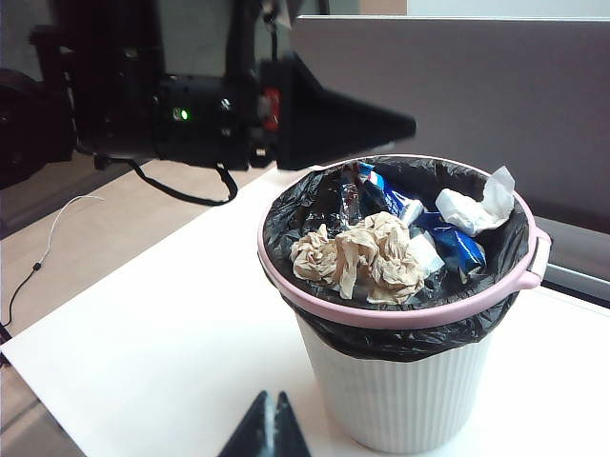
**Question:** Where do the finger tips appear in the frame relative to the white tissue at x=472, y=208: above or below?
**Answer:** Below

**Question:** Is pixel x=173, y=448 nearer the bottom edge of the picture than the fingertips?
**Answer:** Yes

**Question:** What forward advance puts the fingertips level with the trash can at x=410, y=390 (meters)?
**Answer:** About 0.194 meters

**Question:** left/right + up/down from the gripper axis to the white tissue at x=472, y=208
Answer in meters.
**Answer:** Right 0.151 meters / down 0.111 meters

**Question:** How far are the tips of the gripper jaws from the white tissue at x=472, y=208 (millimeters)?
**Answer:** About 345 millimeters

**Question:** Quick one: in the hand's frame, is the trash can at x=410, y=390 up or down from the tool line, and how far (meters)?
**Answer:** Down 0.246 meters

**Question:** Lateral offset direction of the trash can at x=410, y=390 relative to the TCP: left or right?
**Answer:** Right

